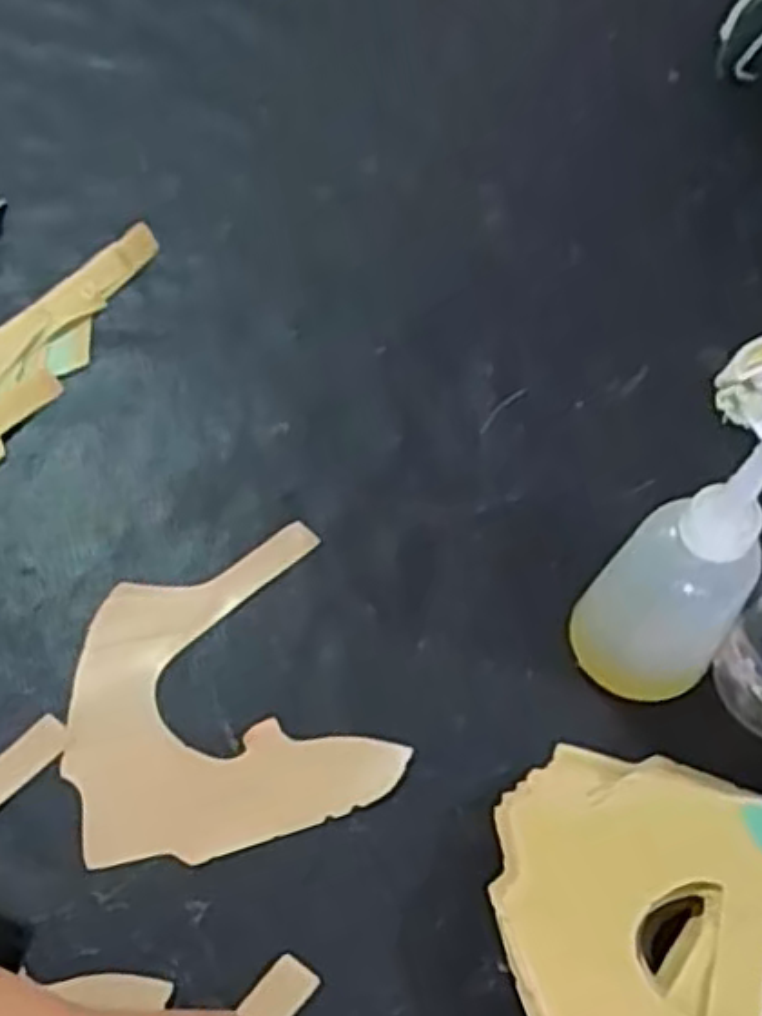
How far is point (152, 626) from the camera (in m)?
0.509
